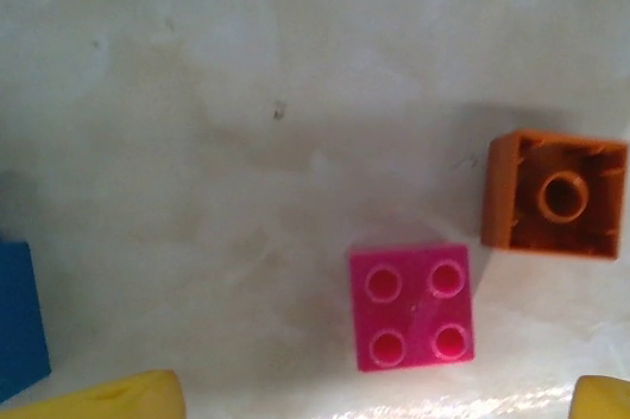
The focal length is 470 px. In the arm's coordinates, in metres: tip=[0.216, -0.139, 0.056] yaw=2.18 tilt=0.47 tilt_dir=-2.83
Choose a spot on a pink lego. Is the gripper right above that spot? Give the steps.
Pink lego: at (410, 291)
Where the gripper would land: (361, 361)
Offset right in the image ≈ 0.012 m
Offset up in the image ≈ 0.017 m
Image right, in the arm's axes = (cos(yaw), sin(yaw)) = (cos(2.18), sin(2.18)) = (-0.572, 0.820)
Image up, in the arm's axes = (-sin(yaw), cos(yaw)) = (-0.820, -0.572)
Move = offset right × image right + offset up × image up = 0.012 × (-0.572, 0.820) + 0.017 × (-0.820, -0.572) = (-0.021, 0.000) m
Goal = tip + move = (0.216, -0.139) + (-0.021, 0.000) = (0.195, -0.139) m
Distance to move = √((-0.021)² + 0.000²) = 0.021 m
Lined up (within 0.02 m)? 0.021 ≥ 0.02, so no
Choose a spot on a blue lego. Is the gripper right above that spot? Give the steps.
Blue lego: at (25, 362)
Where the gripper would land: (361, 361)
Offset right in the image ≈ -0.087 m
Offset up in the image ≈ -0.002 m
Image right, in the arm's axes = (cos(yaw), sin(yaw)) = (cos(2.18), sin(2.18)) = (-0.572, 0.820)
Image up, in the arm's axes = (-sin(yaw), cos(yaw)) = (-0.820, -0.572)
Move = offset right × image right + offset up × image up = -0.087 × (-0.572, 0.820) + (-0.002) × (-0.820, -0.572) = (0.051, -0.070) m
Goal = tip + move = (0.216, -0.139) + (0.051, -0.070) = (0.267, -0.209) m
Distance to move = √(0.051² + (-0.070)²) = 0.087 m
Lined up (within 0.02 m)? 0.087 ≥ 0.02, so no
